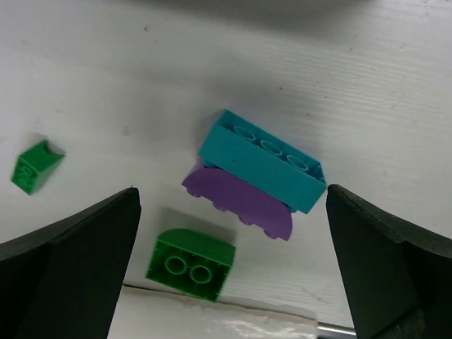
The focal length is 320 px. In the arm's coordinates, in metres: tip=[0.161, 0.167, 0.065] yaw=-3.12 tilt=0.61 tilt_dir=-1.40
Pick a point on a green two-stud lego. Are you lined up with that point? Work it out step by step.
Green two-stud lego: at (36, 164)
Going straight down, the gripper lands at: (236, 182)
Gap right in the image ≈ -0.119 m
Gap up in the image ≈ 0.002 m
Image right, in the arm's axes = (cos(yaw), sin(yaw)) = (cos(-3.12), sin(-3.12)) = (-1.000, -0.022)
Image up, in the arm's axes = (-sin(yaw), cos(yaw)) = (0.022, -1.000)
Move = gap right × image right + gap up × image up = -0.119 × (-1.000, -0.022) + 0.002 × (0.022, -1.000) = (0.119, 0.001) m
New position = tip + move = (0.161, 0.167) + (0.119, 0.001) = (0.280, 0.168) m
Length of the move = √(0.119² + 0.001²) = 0.119 m
Lined up (within 0.02 m)? 0.119 ≥ 0.02, so no
